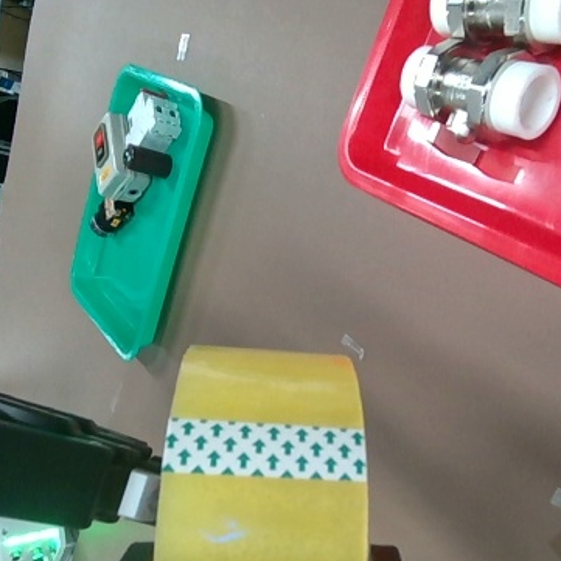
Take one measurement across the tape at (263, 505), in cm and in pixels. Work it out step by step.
Actual size: about 4.6 cm
Edges: (157, 533), (367, 546)
Apparent size = sqrt((367 - 157)^2 + (546 - 533)^2) = 210 px
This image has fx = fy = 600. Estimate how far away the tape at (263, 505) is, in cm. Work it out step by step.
Distance = focal length * actual size / apparent size = 600 * 4.6 / 210 = 13.1 cm
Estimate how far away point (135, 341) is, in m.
0.74
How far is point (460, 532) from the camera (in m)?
0.41
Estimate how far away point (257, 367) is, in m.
0.16
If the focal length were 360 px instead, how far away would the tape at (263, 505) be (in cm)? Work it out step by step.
Distance = focal length * actual size / apparent size = 360 * 4.6 / 210 = 7.9 cm
